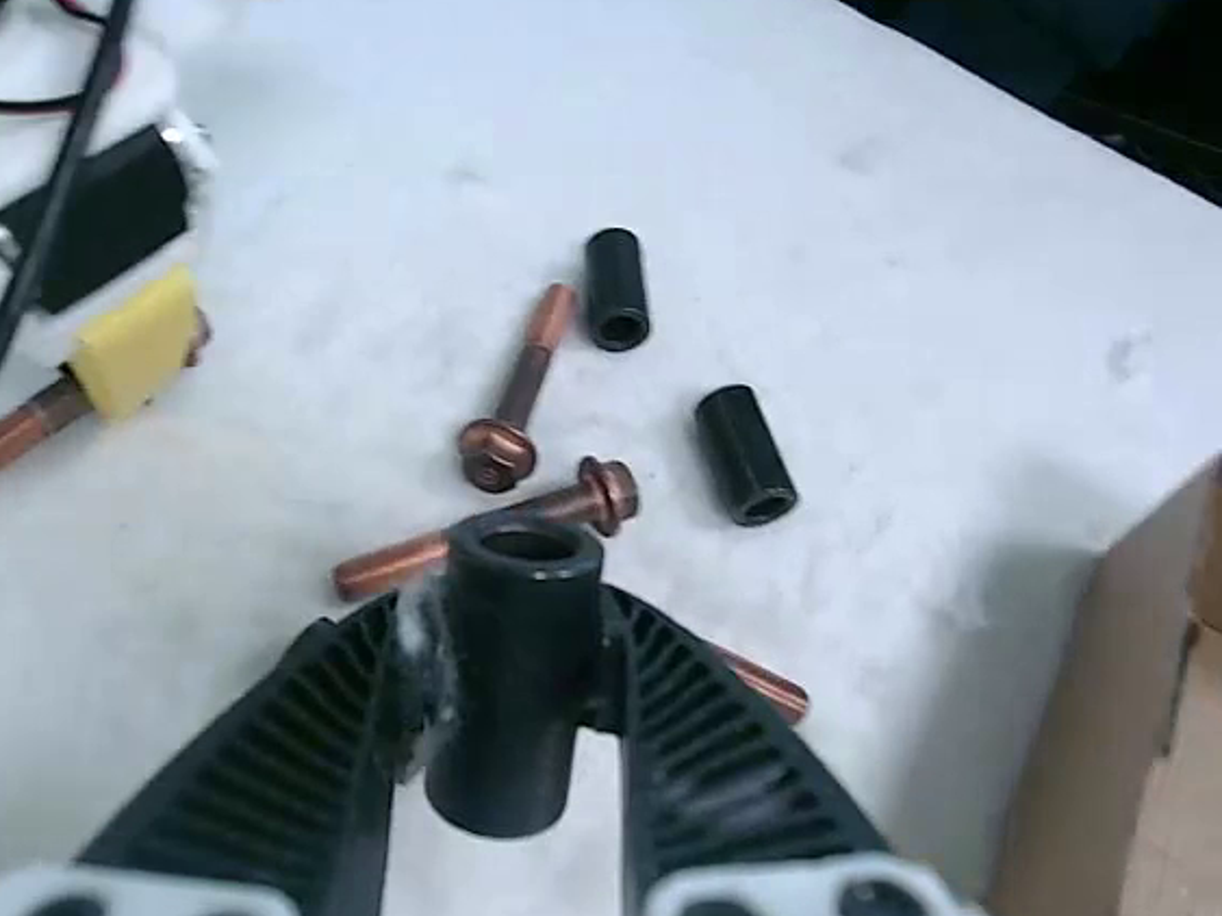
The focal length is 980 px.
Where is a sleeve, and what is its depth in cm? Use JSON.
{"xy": [524, 587], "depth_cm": 11.6}
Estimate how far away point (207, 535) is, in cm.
23.1
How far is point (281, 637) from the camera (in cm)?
22.0
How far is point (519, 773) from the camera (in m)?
0.12
